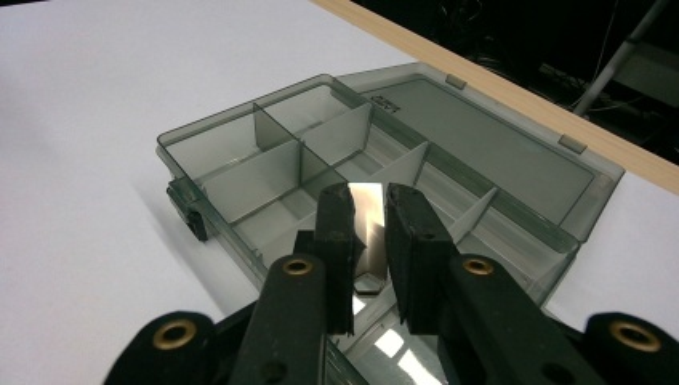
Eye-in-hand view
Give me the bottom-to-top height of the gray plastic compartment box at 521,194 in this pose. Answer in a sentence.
It's 43 millimeters tall.

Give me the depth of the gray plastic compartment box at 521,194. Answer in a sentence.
The gray plastic compartment box at 521,194 sits about 248 millimeters away.

